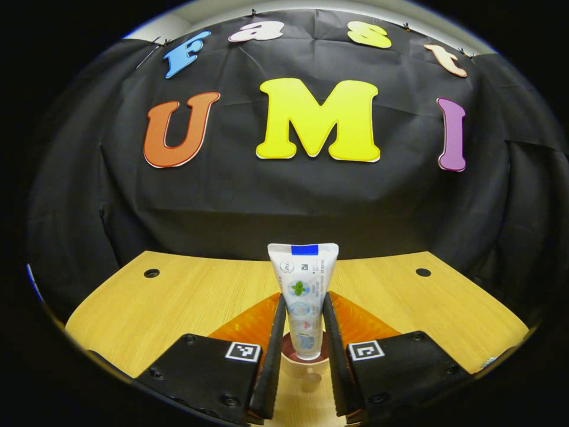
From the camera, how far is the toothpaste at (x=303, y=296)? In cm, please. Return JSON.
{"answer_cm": 12.5}
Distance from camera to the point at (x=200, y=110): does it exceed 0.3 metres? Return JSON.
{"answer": true}
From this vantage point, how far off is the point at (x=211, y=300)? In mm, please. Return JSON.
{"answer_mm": 373}
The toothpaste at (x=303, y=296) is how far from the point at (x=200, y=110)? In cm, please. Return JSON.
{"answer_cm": 65.2}
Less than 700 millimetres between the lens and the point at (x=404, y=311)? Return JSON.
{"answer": true}
